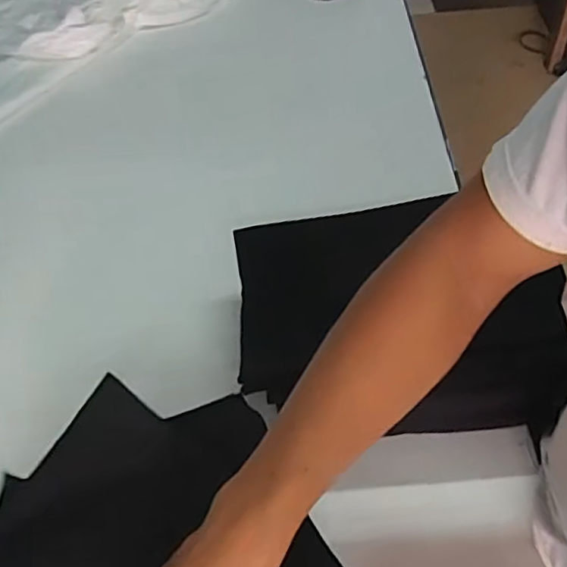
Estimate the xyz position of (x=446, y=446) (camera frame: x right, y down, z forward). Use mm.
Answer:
(164, 165, 608)

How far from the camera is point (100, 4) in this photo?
1.039 metres

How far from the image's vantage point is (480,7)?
2.094 metres

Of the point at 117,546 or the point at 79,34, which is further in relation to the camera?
the point at 79,34

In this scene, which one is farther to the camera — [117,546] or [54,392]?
[54,392]

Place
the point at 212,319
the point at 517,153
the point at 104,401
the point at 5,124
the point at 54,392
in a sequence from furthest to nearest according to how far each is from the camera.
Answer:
1. the point at 5,124
2. the point at 212,319
3. the point at 54,392
4. the point at 104,401
5. the point at 517,153

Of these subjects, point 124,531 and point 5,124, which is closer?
point 124,531

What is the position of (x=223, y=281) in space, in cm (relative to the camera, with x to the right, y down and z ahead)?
(-7.7, -0.3, 76.2)

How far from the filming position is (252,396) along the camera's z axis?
55.7cm

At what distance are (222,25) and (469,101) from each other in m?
1.283

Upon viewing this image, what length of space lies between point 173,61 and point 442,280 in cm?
84.0

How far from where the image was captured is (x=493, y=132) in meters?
2.117

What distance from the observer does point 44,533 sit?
468mm

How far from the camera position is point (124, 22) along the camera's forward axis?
3.512ft

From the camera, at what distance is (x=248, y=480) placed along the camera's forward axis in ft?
1.226

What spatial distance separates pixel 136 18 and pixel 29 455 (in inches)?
31.16

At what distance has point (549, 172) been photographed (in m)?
0.328

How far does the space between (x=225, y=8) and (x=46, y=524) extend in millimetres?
944

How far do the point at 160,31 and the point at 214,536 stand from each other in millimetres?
959

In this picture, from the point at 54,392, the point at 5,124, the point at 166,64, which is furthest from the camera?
the point at 166,64

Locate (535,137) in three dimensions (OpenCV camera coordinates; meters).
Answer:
(0.143, -0.083, 0.339)

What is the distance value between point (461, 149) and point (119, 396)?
1.797 metres

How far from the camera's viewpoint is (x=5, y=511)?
48.7 centimetres
